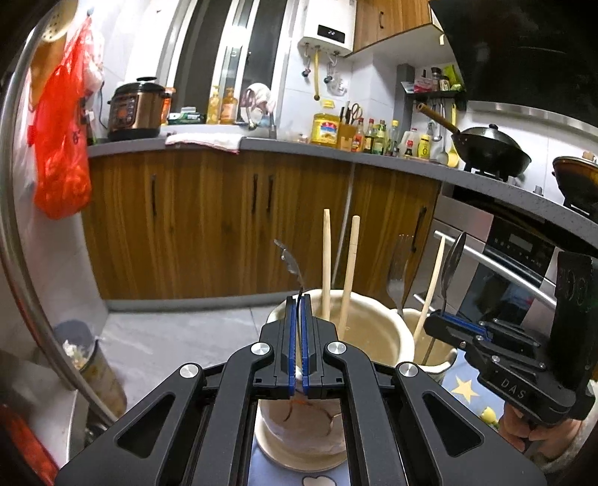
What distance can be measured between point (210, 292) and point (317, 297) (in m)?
0.959

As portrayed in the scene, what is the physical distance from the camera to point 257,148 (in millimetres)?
794

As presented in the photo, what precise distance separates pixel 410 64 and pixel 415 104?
1.035 feet

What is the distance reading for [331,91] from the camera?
1.296m

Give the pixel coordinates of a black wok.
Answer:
(490, 148)

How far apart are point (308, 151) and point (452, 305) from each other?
0.760m

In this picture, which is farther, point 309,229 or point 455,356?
point 309,229

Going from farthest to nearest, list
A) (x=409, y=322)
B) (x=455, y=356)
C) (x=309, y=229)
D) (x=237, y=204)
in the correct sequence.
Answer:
(x=309, y=229), (x=237, y=204), (x=409, y=322), (x=455, y=356)

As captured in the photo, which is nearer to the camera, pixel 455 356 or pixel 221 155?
pixel 455 356

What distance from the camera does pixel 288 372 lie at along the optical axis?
2.82 inches

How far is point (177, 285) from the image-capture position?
3.015ft

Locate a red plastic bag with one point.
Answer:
[62, 149]

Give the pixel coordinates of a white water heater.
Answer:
[327, 27]

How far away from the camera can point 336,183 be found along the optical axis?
0.998 metres

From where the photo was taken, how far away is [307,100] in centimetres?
127.9

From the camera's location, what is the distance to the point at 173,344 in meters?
0.808

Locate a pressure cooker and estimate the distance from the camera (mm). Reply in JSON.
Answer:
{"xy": [136, 110], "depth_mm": 636}

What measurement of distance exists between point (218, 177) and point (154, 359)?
76.7 cm

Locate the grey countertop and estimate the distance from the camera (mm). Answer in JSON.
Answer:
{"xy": [299, 148], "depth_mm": 853}

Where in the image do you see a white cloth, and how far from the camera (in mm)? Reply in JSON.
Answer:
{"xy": [203, 142], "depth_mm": 704}

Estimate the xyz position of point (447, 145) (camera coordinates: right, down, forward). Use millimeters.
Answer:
(816, -562, 992)

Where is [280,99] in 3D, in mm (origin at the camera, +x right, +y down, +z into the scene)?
(-127, -961, 1277)

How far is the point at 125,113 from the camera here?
0.601 metres
